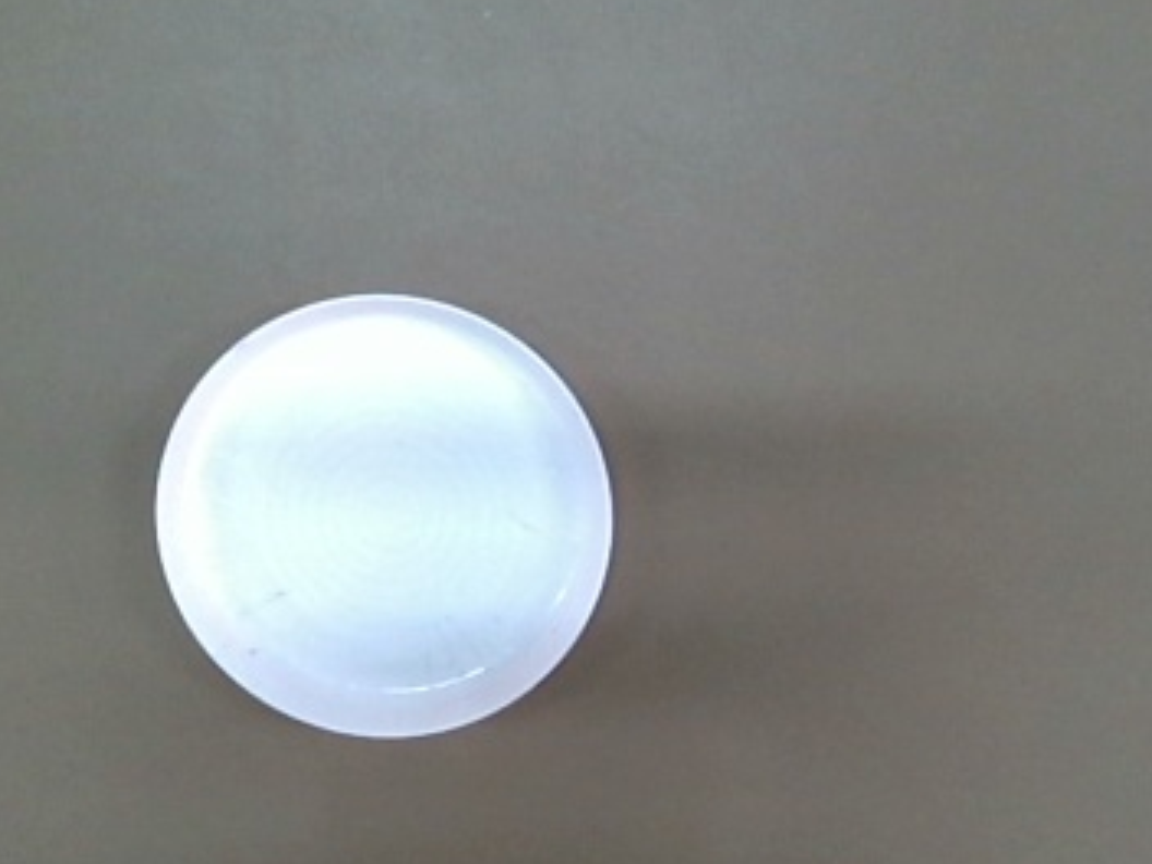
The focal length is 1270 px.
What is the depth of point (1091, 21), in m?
0.496
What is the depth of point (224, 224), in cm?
50.2
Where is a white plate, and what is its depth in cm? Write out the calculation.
Location: (387, 512)
Opposite edges: (158, 515), (610, 515)
Span in pixels = 610 - 158 = 452 px
True span ~ 18.3 cm
Distance from the camera = focal length * true span / span in pixels = 1270 * 18.3 / 452 = 51.4 cm
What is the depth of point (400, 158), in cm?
49.9
